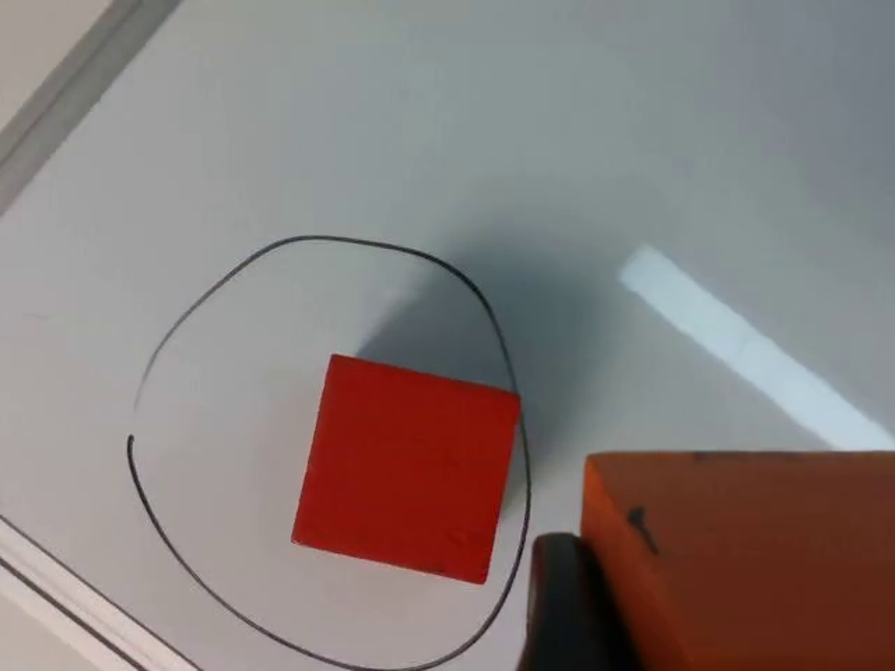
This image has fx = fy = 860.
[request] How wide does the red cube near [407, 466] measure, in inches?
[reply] 2.0 inches wide.
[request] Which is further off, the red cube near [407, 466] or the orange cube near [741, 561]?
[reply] The red cube, I'd say.
